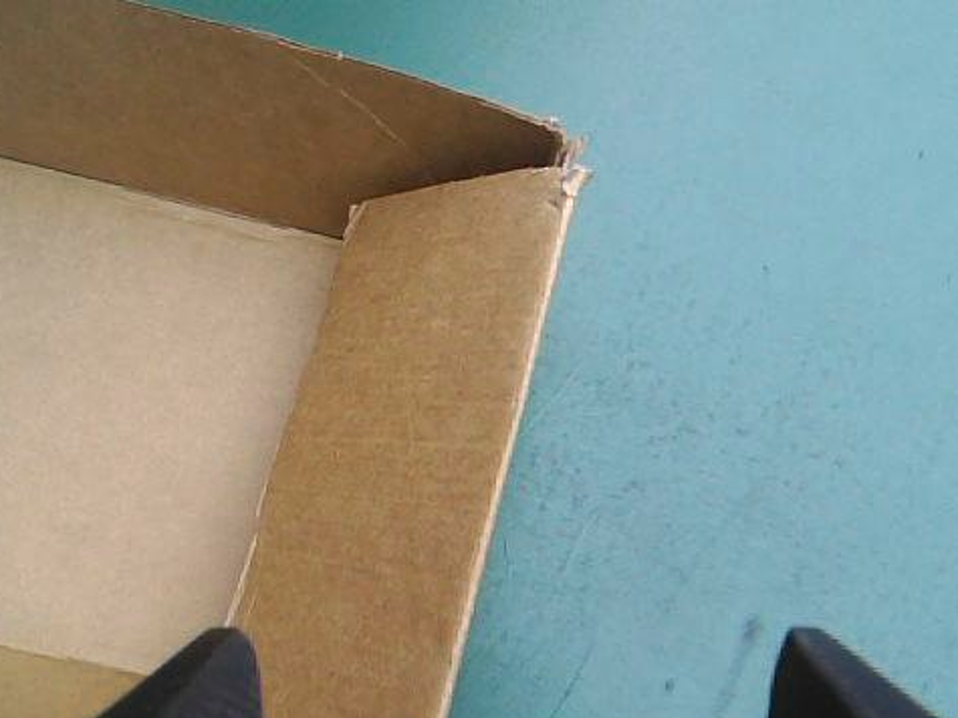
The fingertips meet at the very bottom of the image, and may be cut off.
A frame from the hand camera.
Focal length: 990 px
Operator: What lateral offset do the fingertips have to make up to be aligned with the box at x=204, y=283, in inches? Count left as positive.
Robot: 4.6
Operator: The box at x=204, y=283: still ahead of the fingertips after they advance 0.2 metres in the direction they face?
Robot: yep
